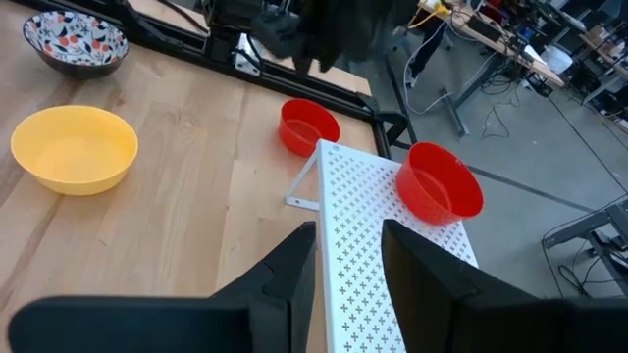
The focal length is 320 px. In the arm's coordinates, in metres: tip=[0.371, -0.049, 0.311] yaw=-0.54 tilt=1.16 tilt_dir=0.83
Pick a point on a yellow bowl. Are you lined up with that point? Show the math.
Yellow bowl: at (73, 141)
Spot straight below the gripper: below the picture
Offset right in the picture ≈ -0.225 m
Offset up in the picture ≈ 0.250 m
Picture right, in the arm's axes = (cos(yaw), sin(yaw)) = (cos(-0.54), sin(-0.54)) = (0.858, -0.514)
Picture up, in the arm's axes = (-sin(yaw), cos(yaw)) = (0.514, 0.858)
Move = offset right · picture right + offset up · picture up = -0.225 · (0.858, -0.514) + 0.250 · (0.514, 0.858) = (-0.065, 0.330) m
New position = tip + move = (0.371, -0.049) + (-0.065, 0.330) = (0.306, 0.281) m
Length of the move = √((-0.065)² + 0.330²) = 0.336 m
Lined up (within 0.02 m)? 0.336 ≥ 0.02, so no
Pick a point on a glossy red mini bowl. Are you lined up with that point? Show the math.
Glossy red mini bowl: at (439, 190)
Spot straight below the gripper: below the picture
Offset right in the picture ≈ 0.255 m
Offset up in the picture ≈ 0.240 m
Picture right, in the arm's axes = (cos(yaw), sin(yaw)) = (cos(-0.54), sin(-0.54)) = (0.858, -0.514)
Picture up, in the arm's axes = (-sin(yaw), cos(yaw)) = (0.514, 0.858)
Move = offset right · picture right + offset up · picture up = 0.255 · (0.858, -0.514) + 0.240 · (0.514, 0.858) = (0.342, 0.075) m
New position = tip + move = (0.371, -0.049) + (0.342, 0.075) = (0.713, 0.026) m
Length of the move = √(0.342² + 0.075²) = 0.350 m
Lined up (within 0.02 m)? 0.350 ≥ 0.02, so no
